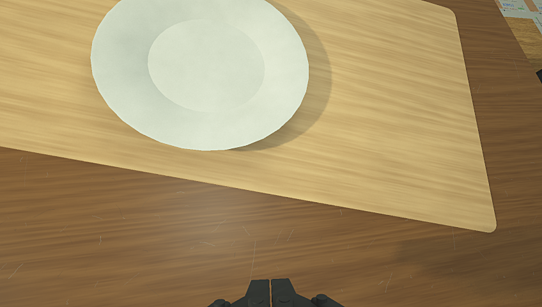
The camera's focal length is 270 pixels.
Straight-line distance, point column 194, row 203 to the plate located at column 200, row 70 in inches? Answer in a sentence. The real-world distance between point column 194, row 203 and the plate located at column 200, row 70 is approximately 4.7 inches.
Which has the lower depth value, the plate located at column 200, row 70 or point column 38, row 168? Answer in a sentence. Of the plate located at column 200, row 70 and point column 38, row 168, the camera is closer to point column 38, row 168.
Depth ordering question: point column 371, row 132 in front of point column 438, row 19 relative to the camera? Yes
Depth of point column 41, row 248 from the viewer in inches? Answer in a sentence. Seen from the camera, point column 41, row 248 lies at a depth of 6.9 inches.
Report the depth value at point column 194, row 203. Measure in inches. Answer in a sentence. From the lens, point column 194, row 203 is about 8.1 inches away.
